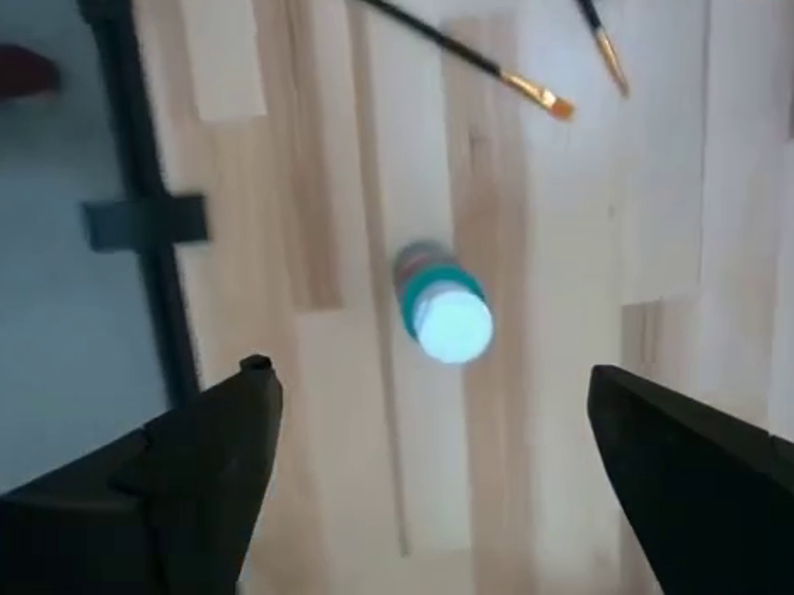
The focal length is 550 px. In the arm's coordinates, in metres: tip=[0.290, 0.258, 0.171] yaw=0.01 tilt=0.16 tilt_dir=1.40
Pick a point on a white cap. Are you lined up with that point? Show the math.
White cap: at (448, 316)
Spot straight below the gripper: (401, 269)
Offset right in the image ≈ 0.014 m
Offset up in the image ≈ -0.008 m
Image right, in the arm's axes = (cos(yaw), sin(yaw)) = (cos(0.01), sin(0.01)) = (1.000, 0.010)
Image up, in the arm's axes = (-sin(yaw), cos(yaw)) = (-0.010, 1.000)
Move = offset right × image right + offset up × image up = 0.014 × (1.000, 0.010) + (-0.008) × (-0.010, 1.000) = (0.014, -0.008) m
Target = tip + move = (0.290, 0.258) + (0.014, -0.008) = (0.304, 0.250) m
Distance to move = √(0.014² + (-0.008)²) = 0.016 m
Lined up (within 0.02 m)? 0.016 < 0.02, so yes
